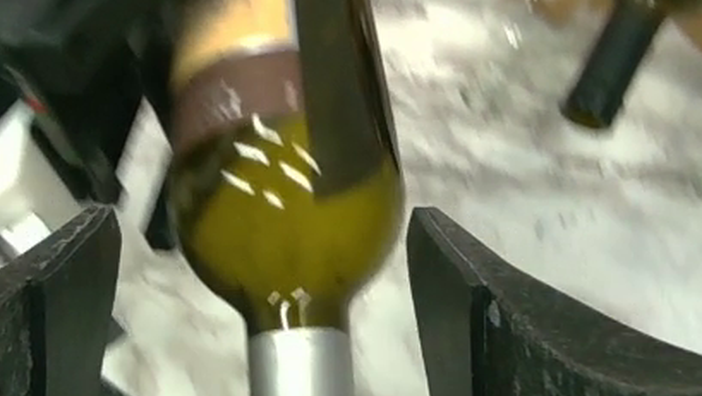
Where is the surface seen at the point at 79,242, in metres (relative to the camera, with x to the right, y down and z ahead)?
(-0.045, 0.007, 0.120)

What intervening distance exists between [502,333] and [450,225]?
47mm

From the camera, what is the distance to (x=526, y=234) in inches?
20.98

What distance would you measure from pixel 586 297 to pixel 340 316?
1.117 feet

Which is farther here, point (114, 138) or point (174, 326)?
point (174, 326)

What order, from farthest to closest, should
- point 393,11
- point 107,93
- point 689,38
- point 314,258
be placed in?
point 393,11
point 689,38
point 107,93
point 314,258

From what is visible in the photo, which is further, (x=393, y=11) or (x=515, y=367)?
(x=393, y=11)

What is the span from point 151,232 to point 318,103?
0.108 meters

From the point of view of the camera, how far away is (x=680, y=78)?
551 millimetres

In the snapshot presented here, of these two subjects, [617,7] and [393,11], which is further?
[393,11]

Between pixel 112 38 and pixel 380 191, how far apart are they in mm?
91

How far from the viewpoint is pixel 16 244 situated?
0.222 metres

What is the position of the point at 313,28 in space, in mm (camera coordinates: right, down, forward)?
(-12, -52, 222)

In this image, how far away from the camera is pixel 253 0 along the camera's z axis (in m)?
0.224

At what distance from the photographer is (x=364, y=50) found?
0.233m

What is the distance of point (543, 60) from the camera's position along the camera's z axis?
22.67 inches

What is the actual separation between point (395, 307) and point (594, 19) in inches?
10.62

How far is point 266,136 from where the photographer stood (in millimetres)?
208

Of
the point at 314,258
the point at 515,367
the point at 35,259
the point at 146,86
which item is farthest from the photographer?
the point at 146,86

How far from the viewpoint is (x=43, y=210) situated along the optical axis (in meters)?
0.232

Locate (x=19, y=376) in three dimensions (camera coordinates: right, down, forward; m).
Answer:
(-0.042, 0.023, 0.093)

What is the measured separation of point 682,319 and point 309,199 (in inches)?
14.62

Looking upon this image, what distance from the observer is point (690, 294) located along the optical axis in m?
0.500
